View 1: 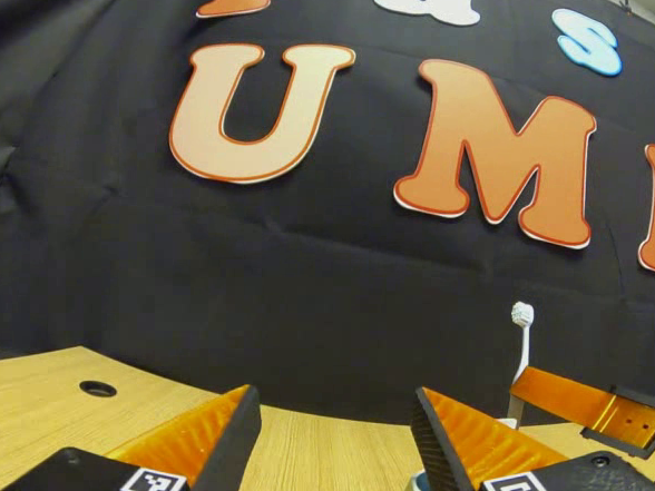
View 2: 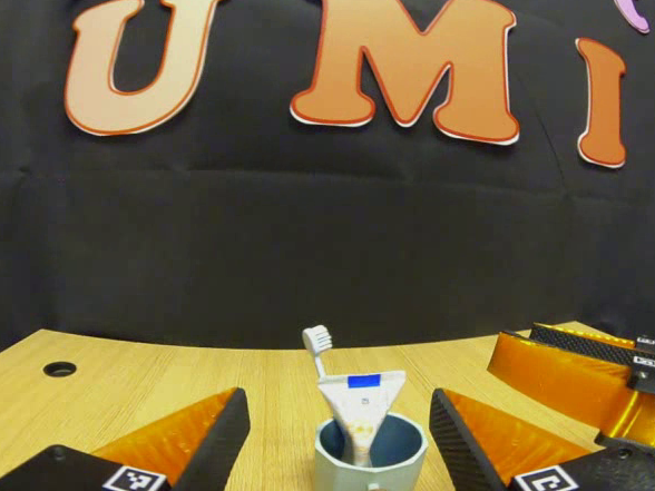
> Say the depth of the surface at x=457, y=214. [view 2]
Around 555 mm.
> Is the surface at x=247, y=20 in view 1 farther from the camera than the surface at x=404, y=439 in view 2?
Yep.
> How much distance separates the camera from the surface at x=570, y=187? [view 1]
Around 558 mm.
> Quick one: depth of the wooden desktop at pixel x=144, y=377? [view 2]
Around 433 mm.
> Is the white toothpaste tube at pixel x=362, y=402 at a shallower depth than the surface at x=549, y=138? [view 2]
Yep.
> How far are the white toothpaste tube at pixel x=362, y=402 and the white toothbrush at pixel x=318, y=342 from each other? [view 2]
Around 70 mm.
